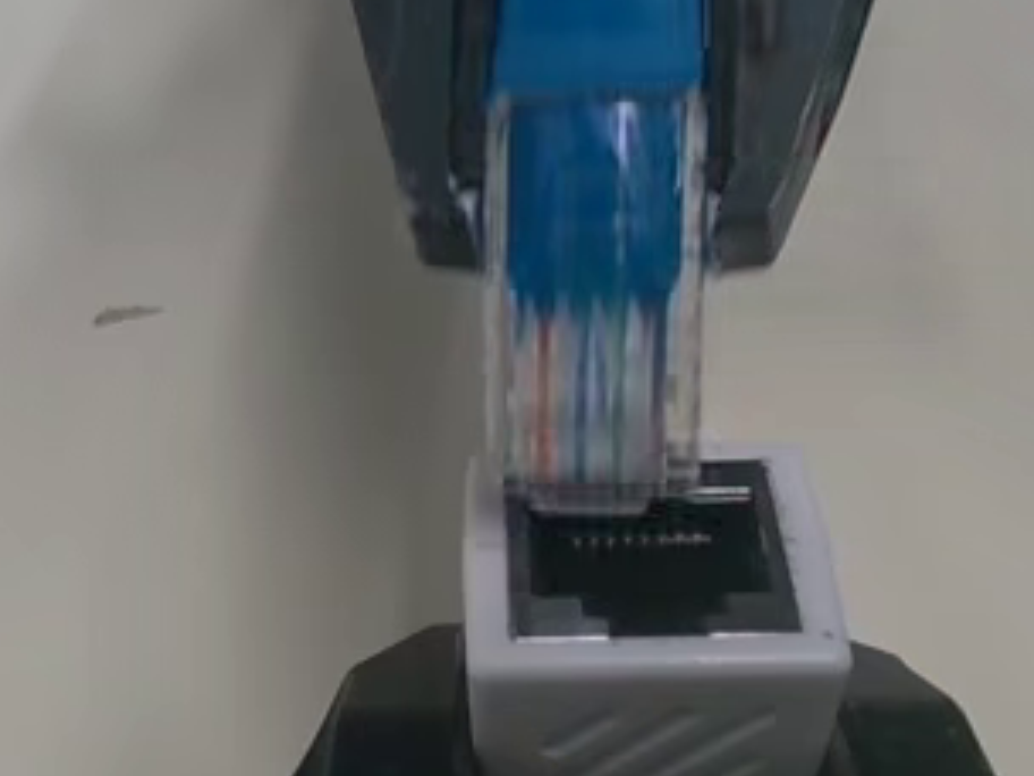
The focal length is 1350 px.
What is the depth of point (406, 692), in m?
0.079
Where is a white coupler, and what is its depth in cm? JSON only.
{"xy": [651, 706], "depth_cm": 7.1}
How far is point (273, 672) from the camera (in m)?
0.112
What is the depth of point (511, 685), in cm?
7.0
